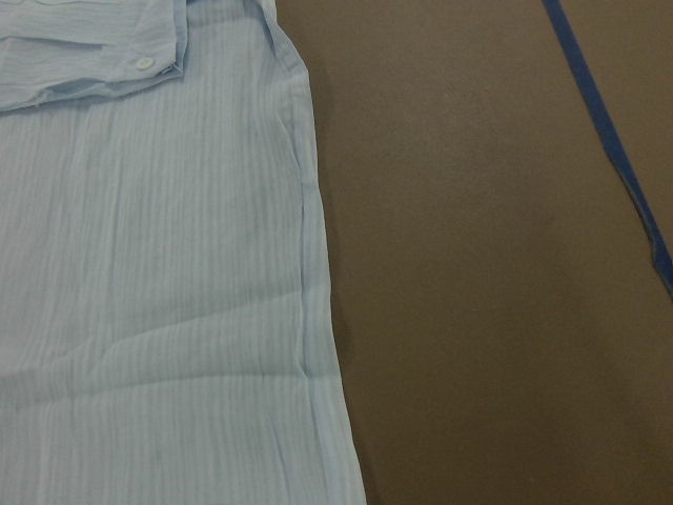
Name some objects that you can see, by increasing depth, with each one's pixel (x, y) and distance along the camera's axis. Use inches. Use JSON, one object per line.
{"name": "light blue shirt", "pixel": [166, 334], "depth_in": 10.3}
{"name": "blue tape strip", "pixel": [604, 125], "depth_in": 10.6}

